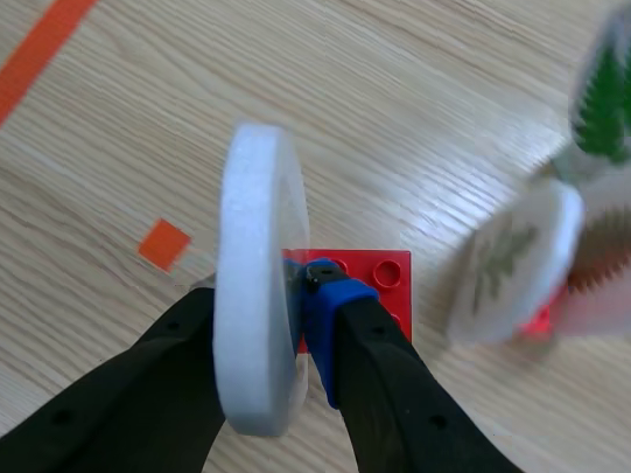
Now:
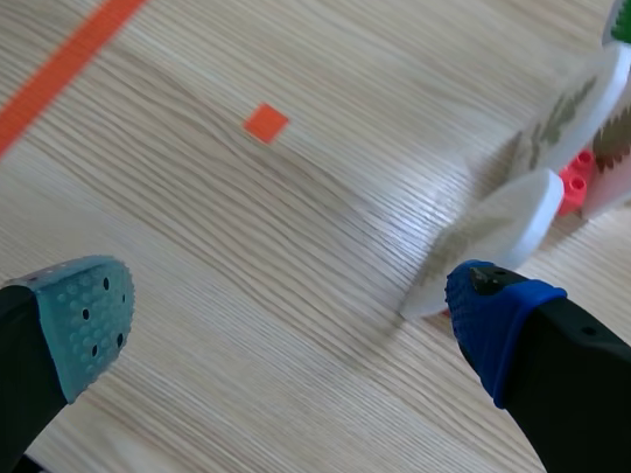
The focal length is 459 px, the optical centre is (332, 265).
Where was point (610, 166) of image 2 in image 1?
[582, 291]
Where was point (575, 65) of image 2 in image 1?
[543, 135]
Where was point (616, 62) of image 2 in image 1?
[556, 224]
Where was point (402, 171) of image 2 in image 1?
hidden
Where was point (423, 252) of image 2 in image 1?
hidden
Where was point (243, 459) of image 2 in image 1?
out of view
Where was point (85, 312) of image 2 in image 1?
on the gripper
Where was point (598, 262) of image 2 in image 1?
[572, 392]
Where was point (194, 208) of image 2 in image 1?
[83, 357]
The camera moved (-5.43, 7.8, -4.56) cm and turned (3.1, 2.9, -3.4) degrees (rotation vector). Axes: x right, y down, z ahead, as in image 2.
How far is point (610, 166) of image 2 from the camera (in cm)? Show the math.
In image 1: (582, 291)
Lens distortion: small
Without the rotation = (582, 291) rotated by (-3.1, -2.9, 3.4) degrees = (551, 329)
Disparity in y = 329 - 166 = 163 px
Pixels from centre = 329 - 265 = 64 px
Depth = (focal length · move down - pixels from centre · move ahead) / disparity = (459 · 7.8 - 64 · (-4.56)) / 163 = (3580.2 - (-291.84)) / 163 = 3872.04 / 163 = 23.8 cm
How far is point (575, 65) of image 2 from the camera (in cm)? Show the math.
In image 1: (543, 135)
Lens distortion: small
Without the rotation = (543, 135) rotated by (-3.1, -2.9, 3.4) degrees = (519, 175)
Disparity in y = 175 - 65 = 110 px
Pixels from centre = 175 - 265 = -90 px
Depth = (focal length · move down - pixels from centre · move ahead) / disparity = (459 · 7.8 - (-90) · (-4.56)) / 110 = (3580.2 - 410.4) / 110 = 3169.8 / 110 = 28.8 cm
